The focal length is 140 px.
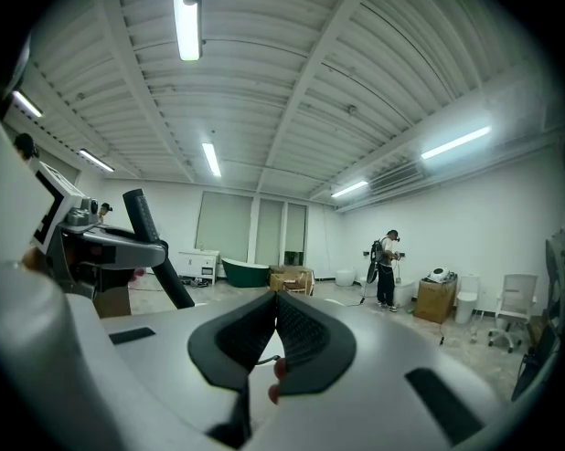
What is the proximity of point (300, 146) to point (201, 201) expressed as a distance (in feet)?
10.732

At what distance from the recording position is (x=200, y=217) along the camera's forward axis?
3814 mm

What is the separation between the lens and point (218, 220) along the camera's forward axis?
3971mm

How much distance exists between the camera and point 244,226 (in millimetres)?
4198

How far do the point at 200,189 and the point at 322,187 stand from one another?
3684mm

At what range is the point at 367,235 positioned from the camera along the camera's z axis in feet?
12.977

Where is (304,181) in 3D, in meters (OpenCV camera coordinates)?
(0.631, -1.248, 3.734)

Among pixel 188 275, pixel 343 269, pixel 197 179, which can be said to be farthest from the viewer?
pixel 343 269

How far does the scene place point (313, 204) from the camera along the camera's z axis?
4866 millimetres

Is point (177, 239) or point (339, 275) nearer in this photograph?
point (177, 239)

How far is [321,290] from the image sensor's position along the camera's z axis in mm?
3581

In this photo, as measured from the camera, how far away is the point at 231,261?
3.540m

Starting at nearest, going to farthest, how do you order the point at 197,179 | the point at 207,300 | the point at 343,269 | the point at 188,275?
the point at 207,300 < the point at 188,275 < the point at 197,179 < the point at 343,269

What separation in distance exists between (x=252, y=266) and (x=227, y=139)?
3059 millimetres

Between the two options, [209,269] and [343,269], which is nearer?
[209,269]

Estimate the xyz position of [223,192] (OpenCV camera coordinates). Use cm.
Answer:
(-186.1, -105.3, 407.3)

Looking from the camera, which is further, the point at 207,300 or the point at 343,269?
the point at 343,269

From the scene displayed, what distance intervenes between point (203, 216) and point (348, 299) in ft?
15.096

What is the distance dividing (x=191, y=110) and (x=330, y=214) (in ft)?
16.184

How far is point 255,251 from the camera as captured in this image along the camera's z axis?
4.214 metres

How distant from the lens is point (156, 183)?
3.363 meters

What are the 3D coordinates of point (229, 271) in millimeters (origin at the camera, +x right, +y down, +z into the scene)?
(-1352, 1195, 3324)

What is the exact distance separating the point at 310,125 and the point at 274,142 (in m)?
0.621
